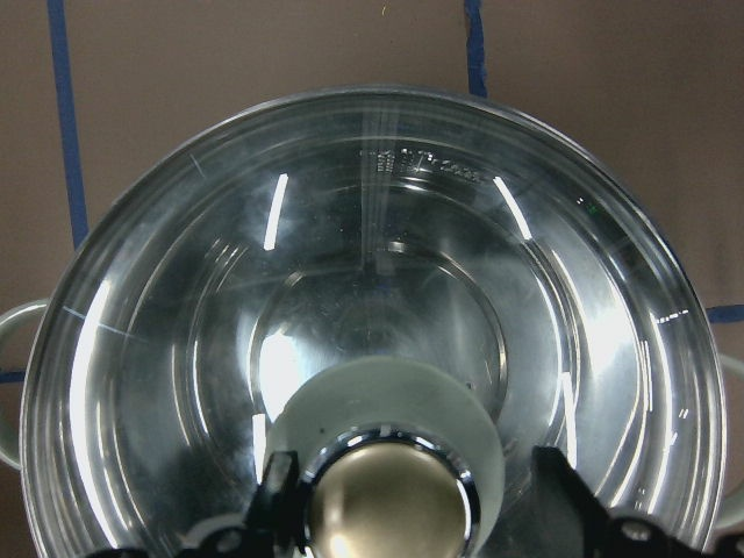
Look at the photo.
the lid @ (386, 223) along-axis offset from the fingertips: 11.5 cm.
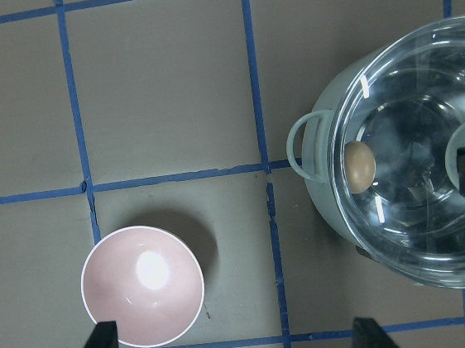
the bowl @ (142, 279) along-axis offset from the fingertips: 35.1 cm.
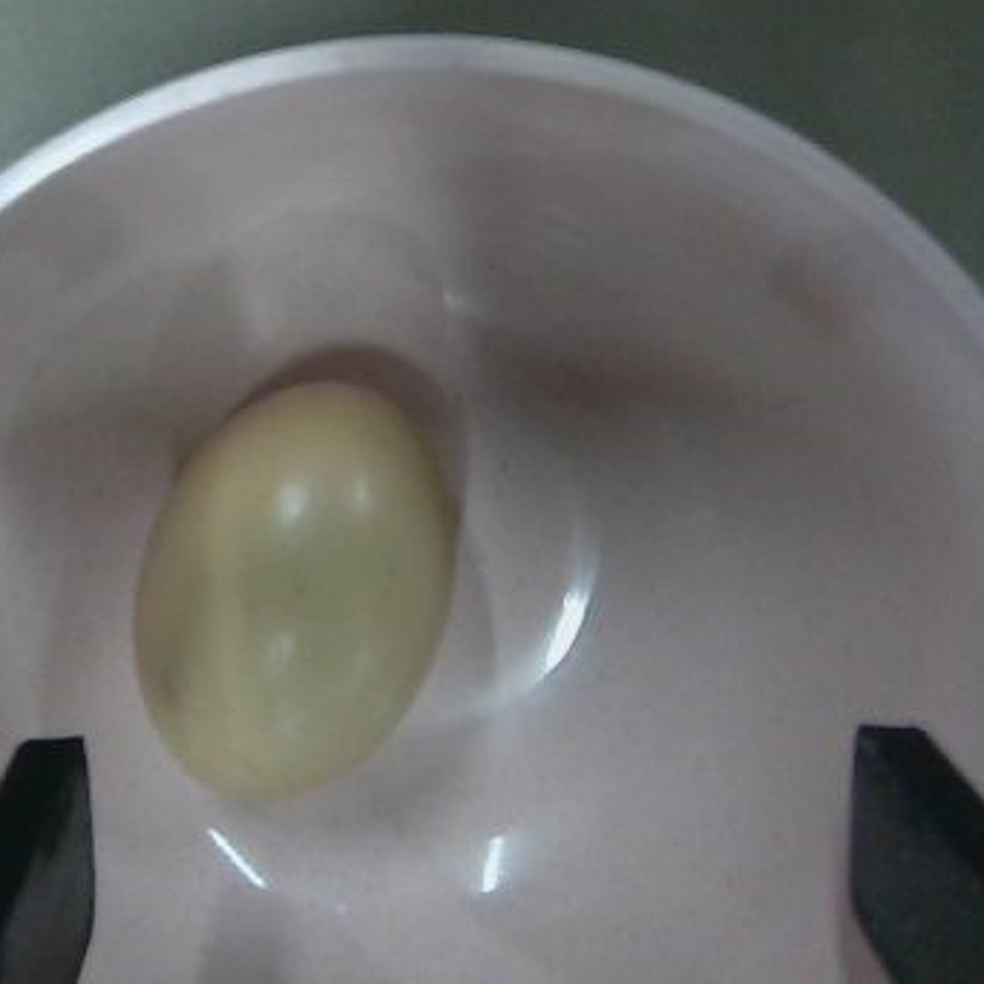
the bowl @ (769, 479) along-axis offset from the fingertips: 2.8 cm.
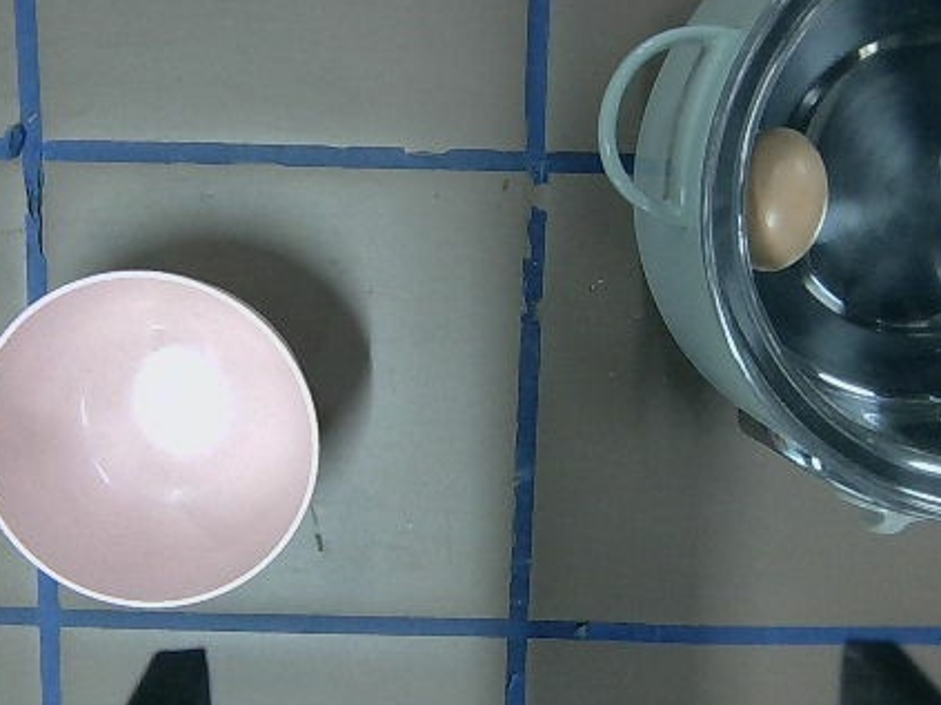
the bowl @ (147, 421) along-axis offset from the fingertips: 34.0 cm.
